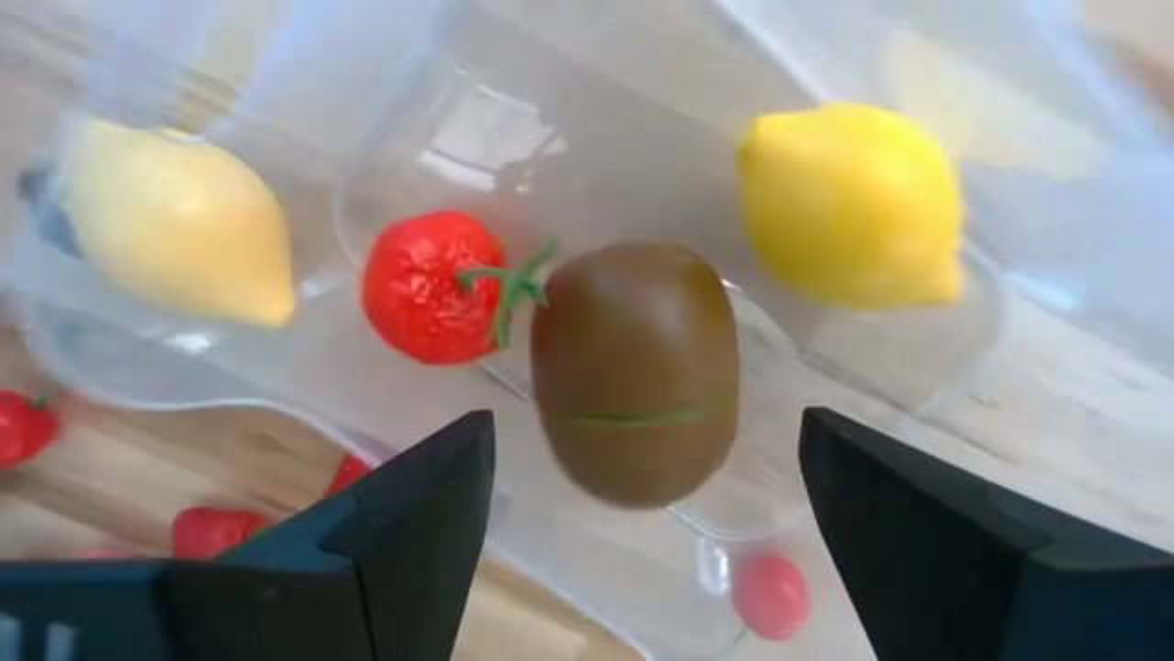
**Compared with the red fruit at (435, 285), is the brown fruit at (635, 368) on the right or the left in the picture?**
right

**Is the brown fruit at (635, 368) more than 3 centimeters in width? True or false?**
true

**With respect to the brown fruit at (635, 368), is the yellow lemon on the right or the left as seen in the photo?**
right

**Which way, up or down in the image, would the yellow lemon have to slide to end up at the brown fruit at (635, 368)?**
down

